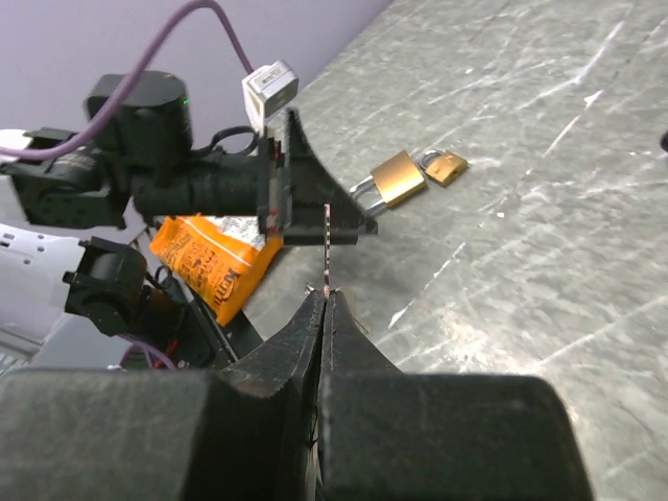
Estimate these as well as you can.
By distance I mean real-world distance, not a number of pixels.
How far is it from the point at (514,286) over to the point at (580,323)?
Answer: About 5.9 centimeters, straight-line.
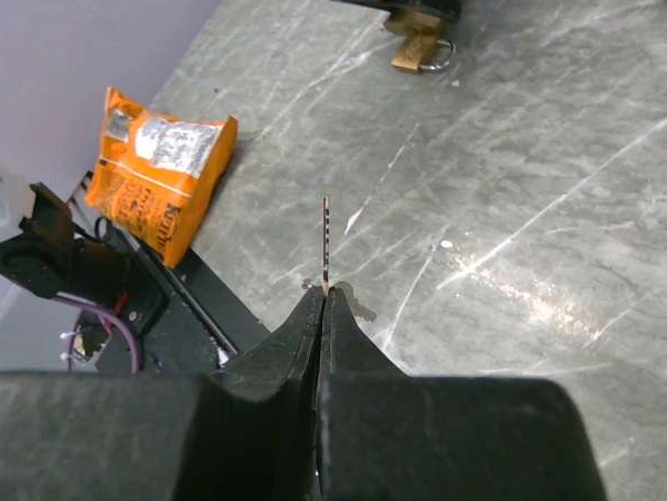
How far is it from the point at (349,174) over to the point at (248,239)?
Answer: About 12.1 centimeters, straight-line.
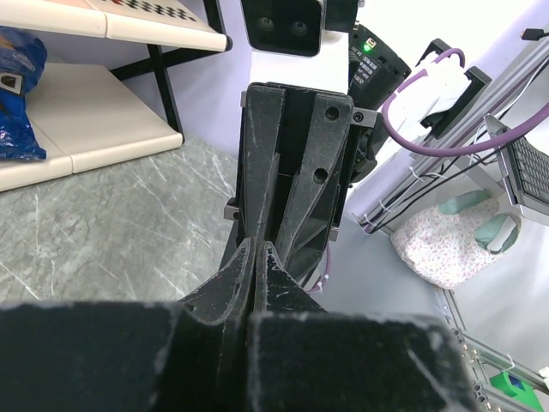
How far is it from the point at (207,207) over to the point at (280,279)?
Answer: About 51.4 centimeters, straight-line.
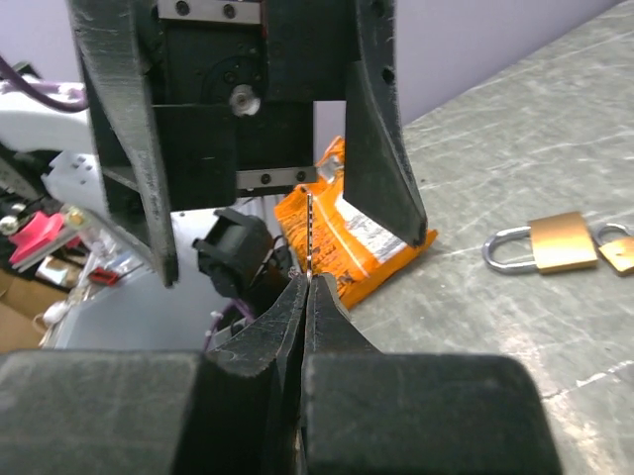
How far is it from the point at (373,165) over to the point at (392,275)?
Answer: About 32.4 centimeters, straight-line.
